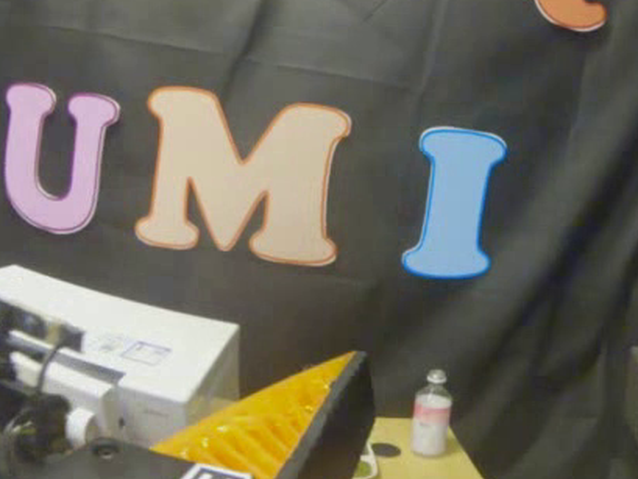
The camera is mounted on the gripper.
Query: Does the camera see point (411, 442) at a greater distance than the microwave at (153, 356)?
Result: Yep
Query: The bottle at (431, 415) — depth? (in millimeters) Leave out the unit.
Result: 818
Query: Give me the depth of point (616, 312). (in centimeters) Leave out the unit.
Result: 92.1
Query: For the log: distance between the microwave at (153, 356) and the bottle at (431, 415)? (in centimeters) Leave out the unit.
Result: 48.0
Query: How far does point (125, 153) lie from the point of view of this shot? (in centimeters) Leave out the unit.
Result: 90.5
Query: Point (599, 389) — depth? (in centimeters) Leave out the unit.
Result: 96.0
